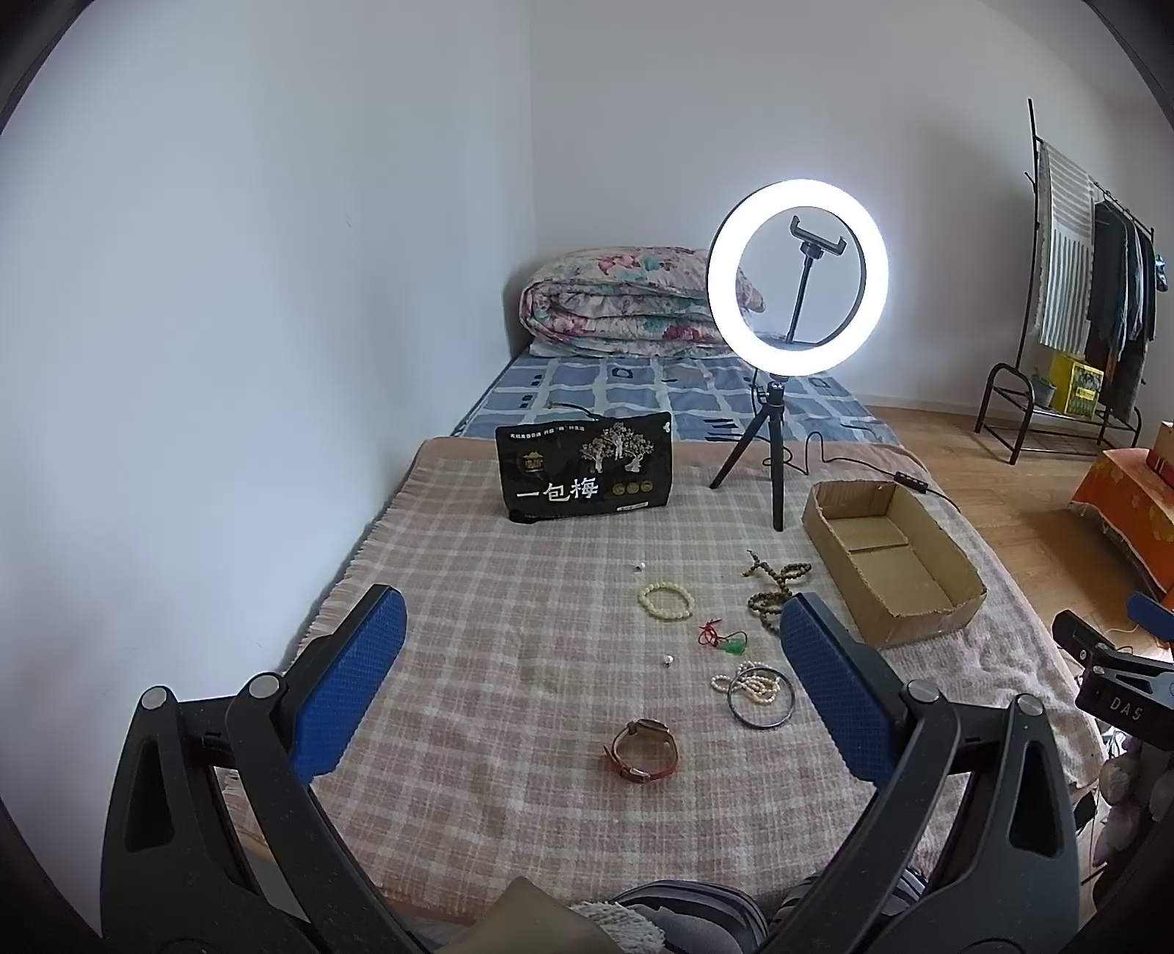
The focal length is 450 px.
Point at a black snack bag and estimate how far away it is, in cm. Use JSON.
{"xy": [585, 474], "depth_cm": 61.5}
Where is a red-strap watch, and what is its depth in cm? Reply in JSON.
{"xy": [644, 751], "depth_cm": 33.6}
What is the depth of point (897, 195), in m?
1.351
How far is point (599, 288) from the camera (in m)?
1.262
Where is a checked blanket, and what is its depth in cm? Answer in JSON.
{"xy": [478, 661], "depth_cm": 42.3}
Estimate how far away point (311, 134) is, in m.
0.368
